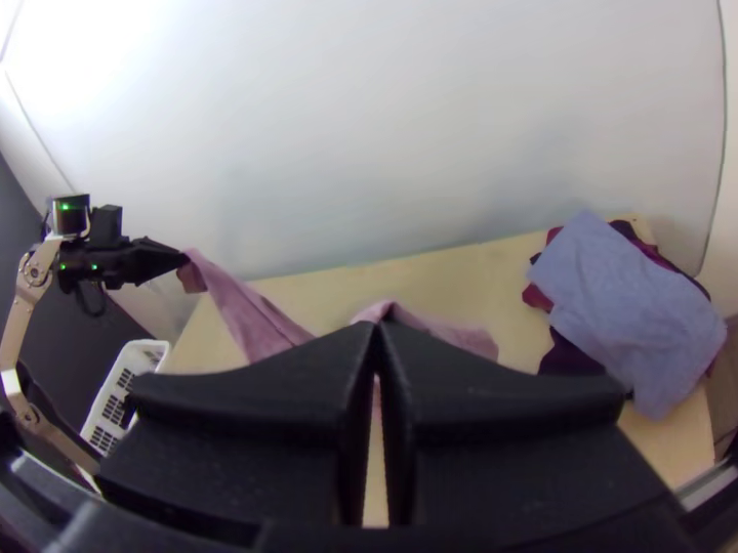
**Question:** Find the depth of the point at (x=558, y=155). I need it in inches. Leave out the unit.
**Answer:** 22.3

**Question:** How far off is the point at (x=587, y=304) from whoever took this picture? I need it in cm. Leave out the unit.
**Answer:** 39.6

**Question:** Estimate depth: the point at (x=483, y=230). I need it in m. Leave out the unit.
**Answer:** 0.734

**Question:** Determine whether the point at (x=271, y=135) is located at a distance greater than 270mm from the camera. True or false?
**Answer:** true

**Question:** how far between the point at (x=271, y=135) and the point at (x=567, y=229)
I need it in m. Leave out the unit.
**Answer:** 0.582

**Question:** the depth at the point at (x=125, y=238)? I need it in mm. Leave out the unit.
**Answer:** 396

